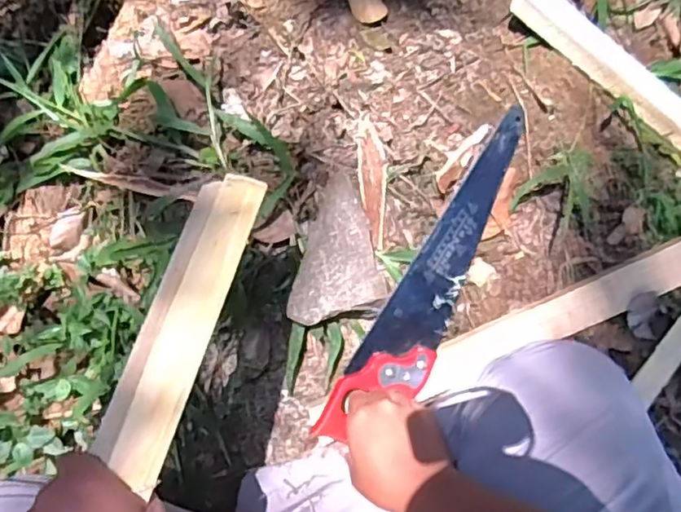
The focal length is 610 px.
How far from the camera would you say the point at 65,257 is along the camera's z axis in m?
0.817

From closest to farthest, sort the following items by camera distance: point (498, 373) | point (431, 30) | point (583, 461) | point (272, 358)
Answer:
1. point (583, 461)
2. point (498, 373)
3. point (272, 358)
4. point (431, 30)

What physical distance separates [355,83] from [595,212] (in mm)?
355

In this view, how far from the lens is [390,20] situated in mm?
797

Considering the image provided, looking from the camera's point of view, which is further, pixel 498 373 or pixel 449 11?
pixel 449 11

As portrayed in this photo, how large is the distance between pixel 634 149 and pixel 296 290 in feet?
1.667

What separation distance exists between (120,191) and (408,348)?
1.350 ft

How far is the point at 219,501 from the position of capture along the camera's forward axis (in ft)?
2.405

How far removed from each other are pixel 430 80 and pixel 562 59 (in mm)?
181

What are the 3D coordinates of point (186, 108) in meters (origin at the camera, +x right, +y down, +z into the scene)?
(-0.196, -0.187, 0.774)

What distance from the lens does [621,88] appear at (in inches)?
32.07

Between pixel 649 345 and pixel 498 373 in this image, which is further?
pixel 649 345

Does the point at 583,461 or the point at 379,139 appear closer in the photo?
the point at 583,461

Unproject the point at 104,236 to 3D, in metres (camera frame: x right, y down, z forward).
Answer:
(-0.313, -0.025, 0.805)

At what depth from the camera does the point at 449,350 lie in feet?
2.427

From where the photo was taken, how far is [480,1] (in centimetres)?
82.6

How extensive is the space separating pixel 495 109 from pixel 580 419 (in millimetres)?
410

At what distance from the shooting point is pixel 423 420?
588 millimetres

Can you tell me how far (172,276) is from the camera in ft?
1.669

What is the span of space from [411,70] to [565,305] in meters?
0.353

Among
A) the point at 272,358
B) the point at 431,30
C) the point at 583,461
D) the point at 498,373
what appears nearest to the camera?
the point at 583,461

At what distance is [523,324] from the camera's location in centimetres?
72.5

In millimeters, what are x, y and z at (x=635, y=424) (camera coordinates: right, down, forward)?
(265, 151, 545)
